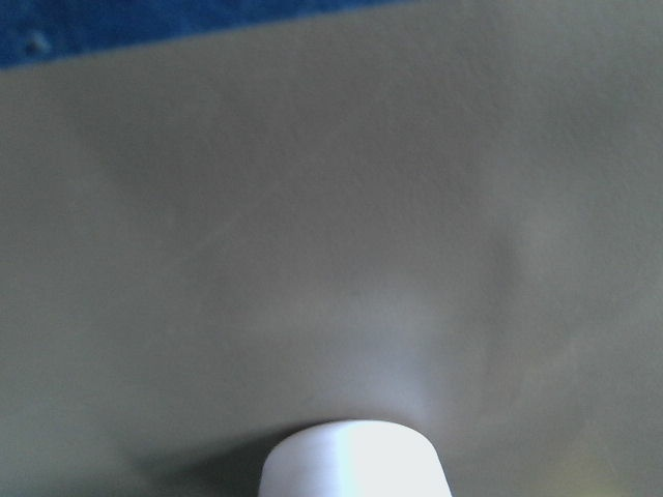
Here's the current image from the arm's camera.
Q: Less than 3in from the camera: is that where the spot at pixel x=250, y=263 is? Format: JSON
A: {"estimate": false}
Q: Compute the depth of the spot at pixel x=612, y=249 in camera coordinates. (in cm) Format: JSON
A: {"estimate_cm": 10.1}
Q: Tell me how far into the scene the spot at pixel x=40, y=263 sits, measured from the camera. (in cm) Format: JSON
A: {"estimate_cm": 9.3}
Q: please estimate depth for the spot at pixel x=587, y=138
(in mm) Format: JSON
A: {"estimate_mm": 81}
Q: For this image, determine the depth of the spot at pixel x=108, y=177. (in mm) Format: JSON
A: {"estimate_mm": 80}
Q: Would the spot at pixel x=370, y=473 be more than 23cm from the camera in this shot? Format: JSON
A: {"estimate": false}
